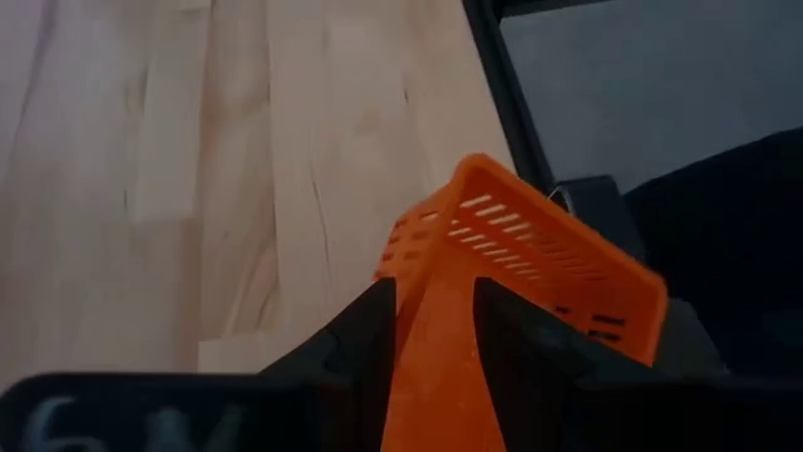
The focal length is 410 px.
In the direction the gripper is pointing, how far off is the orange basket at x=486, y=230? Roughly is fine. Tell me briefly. 2 inches.
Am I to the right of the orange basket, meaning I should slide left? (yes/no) No
